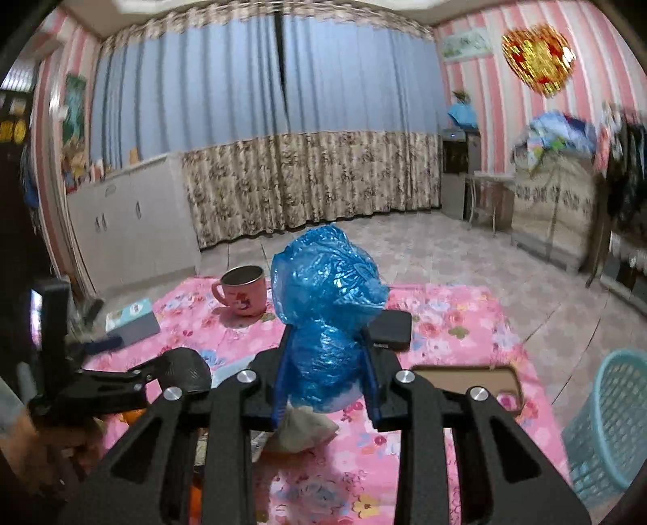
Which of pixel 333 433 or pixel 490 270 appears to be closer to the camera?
pixel 333 433

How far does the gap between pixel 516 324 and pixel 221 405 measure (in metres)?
1.28

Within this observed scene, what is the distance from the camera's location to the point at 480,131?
2068 mm

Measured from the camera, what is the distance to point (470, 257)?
5.210ft

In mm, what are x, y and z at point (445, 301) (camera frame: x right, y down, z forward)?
(210, 62, 396)

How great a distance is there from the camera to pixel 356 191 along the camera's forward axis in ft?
8.23

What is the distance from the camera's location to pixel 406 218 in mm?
2565

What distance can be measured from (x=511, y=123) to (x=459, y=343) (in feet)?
8.67

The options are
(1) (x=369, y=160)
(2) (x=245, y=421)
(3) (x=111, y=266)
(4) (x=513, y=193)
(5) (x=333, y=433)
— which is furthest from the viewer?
(1) (x=369, y=160)

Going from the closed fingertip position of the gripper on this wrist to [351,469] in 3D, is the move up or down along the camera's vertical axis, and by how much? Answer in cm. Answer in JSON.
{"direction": "down", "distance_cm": 15.1}

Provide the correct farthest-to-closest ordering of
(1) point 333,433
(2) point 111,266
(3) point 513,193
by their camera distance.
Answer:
(3) point 513,193
(2) point 111,266
(1) point 333,433

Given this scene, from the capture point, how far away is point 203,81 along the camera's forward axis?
157.4 cm

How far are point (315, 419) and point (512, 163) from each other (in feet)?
7.82

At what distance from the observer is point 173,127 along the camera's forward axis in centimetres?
161.2

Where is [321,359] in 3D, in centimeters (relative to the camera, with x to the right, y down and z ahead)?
(-0.1, 3.8, 9.7)

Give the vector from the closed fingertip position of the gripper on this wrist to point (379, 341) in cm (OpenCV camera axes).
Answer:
(7.3, 6.7, 19.1)

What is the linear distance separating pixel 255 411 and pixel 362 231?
2.26m

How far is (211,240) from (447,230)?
7.269 ft

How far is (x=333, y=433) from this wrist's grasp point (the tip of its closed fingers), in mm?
156

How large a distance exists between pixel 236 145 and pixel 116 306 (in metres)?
1.67

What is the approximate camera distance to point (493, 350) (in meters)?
0.27

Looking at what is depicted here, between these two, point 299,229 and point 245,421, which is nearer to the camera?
point 245,421

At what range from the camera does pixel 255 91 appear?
1.77 meters

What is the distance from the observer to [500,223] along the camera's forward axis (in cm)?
200.6

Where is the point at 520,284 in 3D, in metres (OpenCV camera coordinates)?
(1.205, 0.121, 1.180)

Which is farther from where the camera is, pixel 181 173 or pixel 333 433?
pixel 181 173

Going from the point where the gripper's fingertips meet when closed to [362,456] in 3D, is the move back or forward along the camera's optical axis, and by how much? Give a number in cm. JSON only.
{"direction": "forward", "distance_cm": 5.5}
